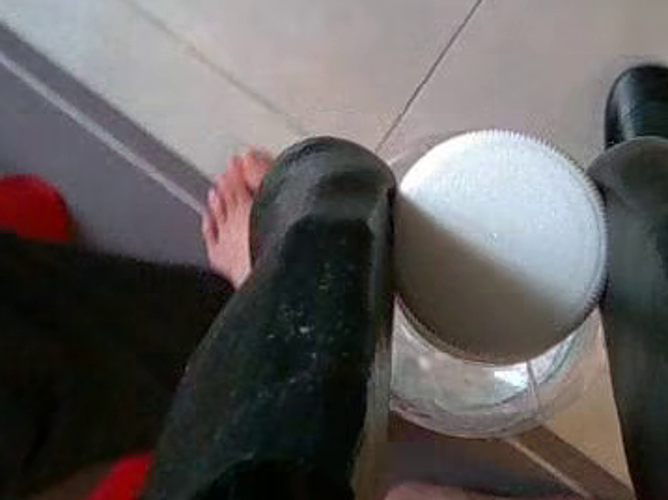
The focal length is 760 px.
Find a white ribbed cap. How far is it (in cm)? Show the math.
Position in the image: (499, 247)
Opposite edges: (500, 131), (500, 362)
Size in the image = 362 - 131 = 231 px
Actual size ~ 2.8 cm
Depth = focal length * actual size / size in the image = 760 * 2.8 / 231 = 9.2 cm
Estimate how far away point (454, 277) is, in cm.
8.9
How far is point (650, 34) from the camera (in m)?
0.605
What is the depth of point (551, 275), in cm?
8.9
